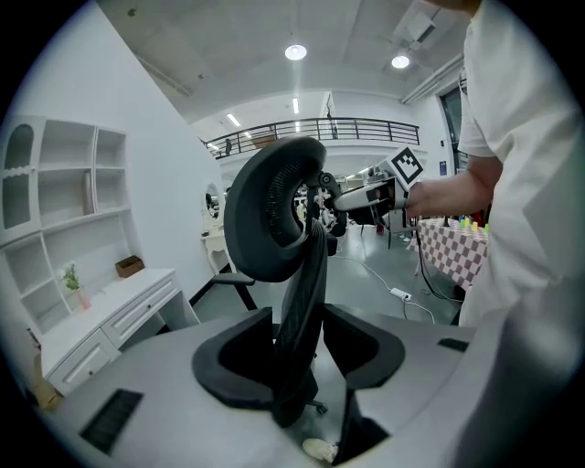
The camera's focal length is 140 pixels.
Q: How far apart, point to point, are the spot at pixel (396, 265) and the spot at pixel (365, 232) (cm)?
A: Looks like 201.6 cm.
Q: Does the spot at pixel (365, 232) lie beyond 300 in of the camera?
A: No
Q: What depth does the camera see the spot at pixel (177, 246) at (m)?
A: Its depth is about 1.372 m.
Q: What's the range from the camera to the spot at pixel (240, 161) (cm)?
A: It's roughly 425.6 cm from the lens.
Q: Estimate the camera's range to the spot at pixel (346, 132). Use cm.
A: Roughly 386.0 cm.
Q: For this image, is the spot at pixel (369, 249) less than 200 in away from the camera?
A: Yes
